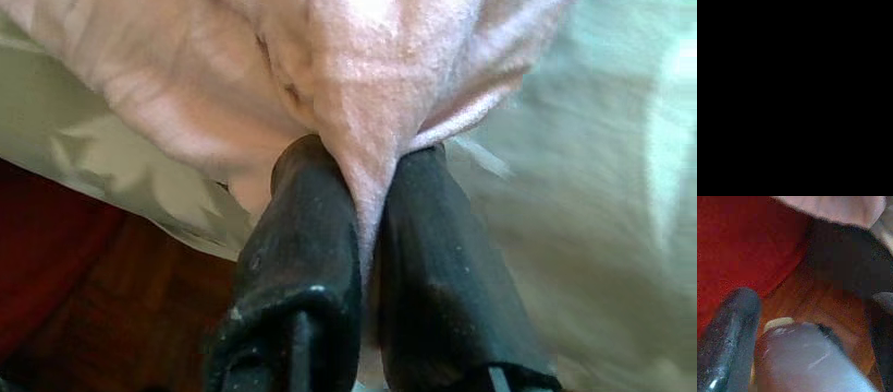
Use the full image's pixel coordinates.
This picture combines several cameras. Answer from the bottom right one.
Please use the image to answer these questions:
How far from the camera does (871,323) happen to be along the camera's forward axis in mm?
98

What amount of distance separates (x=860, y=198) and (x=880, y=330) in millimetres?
168

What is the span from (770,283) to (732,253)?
0.185 metres

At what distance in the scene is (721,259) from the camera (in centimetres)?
32.3

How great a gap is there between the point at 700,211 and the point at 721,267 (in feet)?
0.335

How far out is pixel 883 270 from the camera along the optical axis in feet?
1.223

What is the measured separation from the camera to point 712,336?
0.213 ft

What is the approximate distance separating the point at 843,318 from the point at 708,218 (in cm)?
39.3

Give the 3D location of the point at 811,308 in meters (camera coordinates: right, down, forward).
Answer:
(0.038, 0.035, 0.561)

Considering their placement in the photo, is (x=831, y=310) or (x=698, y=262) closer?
(x=698, y=262)

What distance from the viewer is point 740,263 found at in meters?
0.370

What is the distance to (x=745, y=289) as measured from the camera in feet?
0.312

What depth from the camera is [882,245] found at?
33.4 centimetres

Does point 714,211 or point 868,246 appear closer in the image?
point 714,211

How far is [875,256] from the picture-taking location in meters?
0.357

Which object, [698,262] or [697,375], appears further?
[698,262]

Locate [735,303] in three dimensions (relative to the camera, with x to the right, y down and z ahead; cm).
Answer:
(-2.0, 0.3, 8.1)
